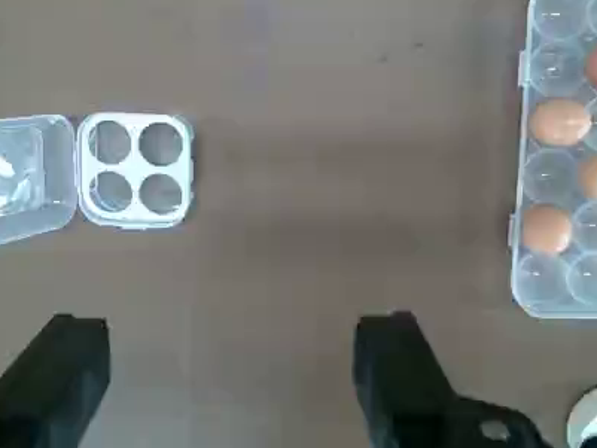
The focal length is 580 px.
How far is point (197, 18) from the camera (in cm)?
52.7
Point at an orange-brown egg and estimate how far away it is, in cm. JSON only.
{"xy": [547, 226], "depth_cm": 49.3}
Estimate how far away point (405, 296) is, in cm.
55.7
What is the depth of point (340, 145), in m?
0.538
